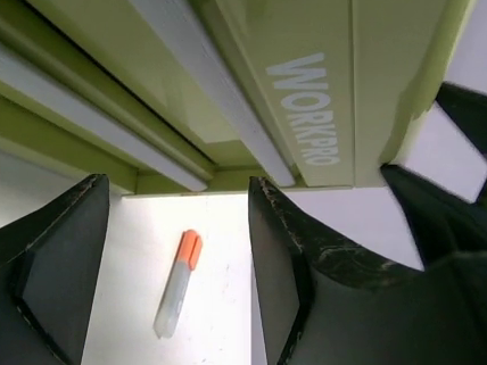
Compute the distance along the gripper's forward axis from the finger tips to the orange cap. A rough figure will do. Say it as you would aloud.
five inches
